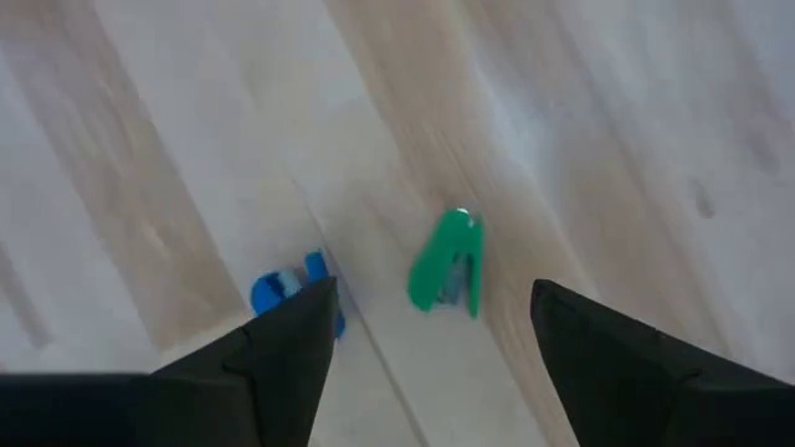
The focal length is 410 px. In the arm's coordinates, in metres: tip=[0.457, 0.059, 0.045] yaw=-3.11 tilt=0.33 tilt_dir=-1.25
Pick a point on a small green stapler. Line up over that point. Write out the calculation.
Small green stapler: pixel (446, 263)
Spot straight below the gripper: (440, 274)
Offset right in the picture: about 0.002 m
Offset up in the picture: about 0.004 m
Picture right, in the arm's axes = (cos(yaw), sin(yaw)) = (cos(-3.11), sin(-3.11)) = (-1.000, -0.032)
Picture up, in the arm's axes = (-sin(yaw), cos(yaw)) = (0.032, -1.000)
Move = offset right * picture right + offset up * picture up = 0.002 * (-1.000, -0.032) + 0.004 * (0.032, -1.000) = (-0.002, -0.004) m
Target = tip + move = (0.457, 0.059) + (-0.002, -0.004) = (0.455, 0.055) m
Length of the move = sqrt((-0.002)^2 + (-0.004)^2) = 0.004 m
Already lined up (within 0.02 m)? 0.004 < 0.02, so yes
